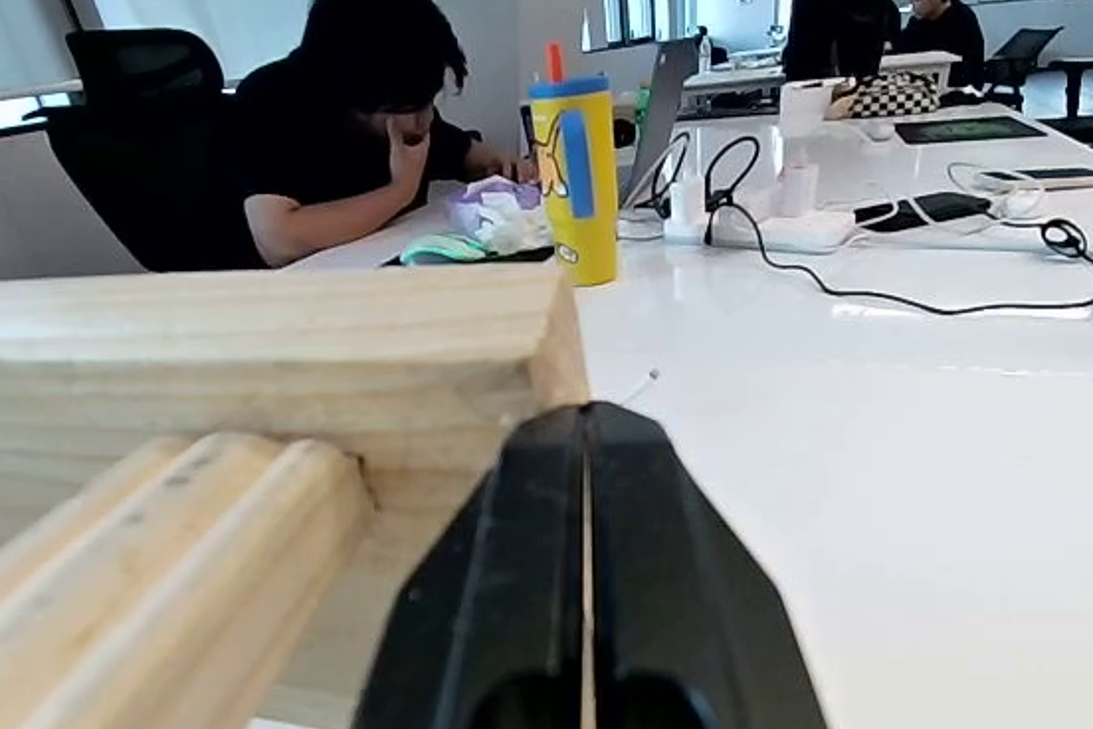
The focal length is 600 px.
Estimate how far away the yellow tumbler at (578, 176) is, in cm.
60.0
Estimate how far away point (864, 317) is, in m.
0.536
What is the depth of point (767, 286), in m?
0.633
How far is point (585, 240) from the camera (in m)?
0.641
